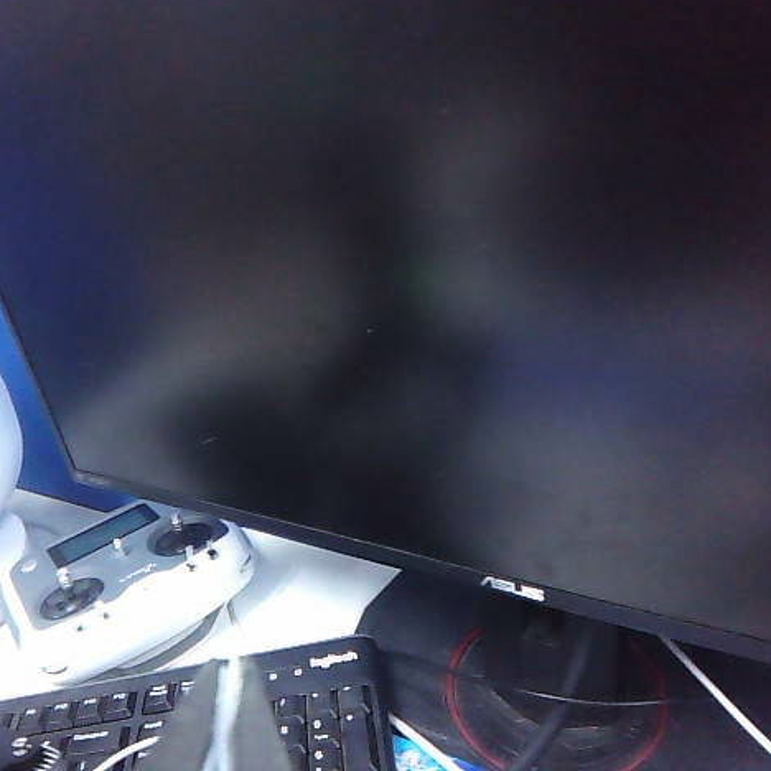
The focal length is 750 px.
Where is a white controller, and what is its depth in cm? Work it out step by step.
Pixel: (99, 598)
Endpoints: (9, 619), (250, 549)
Apparent size = √((250 - 9)² + (619 - 549)²) = 251 px
Physical size ≈ 17.6 cm
Depth = focal length · physical size / apparent size = 750 · 17.6 / 251 = 52.6 cm
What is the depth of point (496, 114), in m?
0.240
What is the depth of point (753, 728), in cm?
37.1
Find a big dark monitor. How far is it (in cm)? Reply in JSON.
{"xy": [411, 272], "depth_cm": 28.8}
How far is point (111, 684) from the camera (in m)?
0.490
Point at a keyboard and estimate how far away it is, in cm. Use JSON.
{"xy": [323, 687], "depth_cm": 45.1}
